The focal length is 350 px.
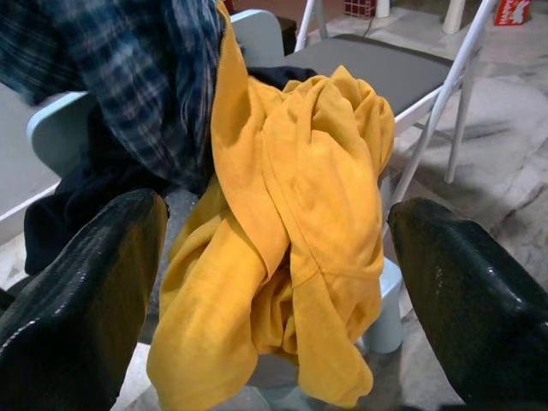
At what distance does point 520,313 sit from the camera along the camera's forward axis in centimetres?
5.7

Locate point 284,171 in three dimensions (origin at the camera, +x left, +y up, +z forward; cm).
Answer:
(-0.8, 2.1, 25.1)

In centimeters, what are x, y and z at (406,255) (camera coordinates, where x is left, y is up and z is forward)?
(-3.5, -1.5, 9.3)

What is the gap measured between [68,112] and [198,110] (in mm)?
257

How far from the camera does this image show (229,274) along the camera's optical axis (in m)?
0.211

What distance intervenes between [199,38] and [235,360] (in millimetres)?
204

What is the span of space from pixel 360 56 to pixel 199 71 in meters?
0.734

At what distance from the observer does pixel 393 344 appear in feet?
2.500

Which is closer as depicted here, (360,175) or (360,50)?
(360,175)

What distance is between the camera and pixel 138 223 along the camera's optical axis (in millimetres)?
81

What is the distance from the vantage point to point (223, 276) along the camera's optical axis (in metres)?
0.210

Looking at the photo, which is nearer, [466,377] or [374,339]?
[466,377]

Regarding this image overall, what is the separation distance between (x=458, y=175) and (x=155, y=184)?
1050mm

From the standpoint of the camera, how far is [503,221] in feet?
3.178

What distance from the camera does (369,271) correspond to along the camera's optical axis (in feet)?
0.781

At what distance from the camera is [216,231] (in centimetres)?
22.9

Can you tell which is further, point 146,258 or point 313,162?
point 313,162

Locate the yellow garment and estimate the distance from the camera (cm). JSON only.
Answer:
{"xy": [300, 215], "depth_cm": 23.4}
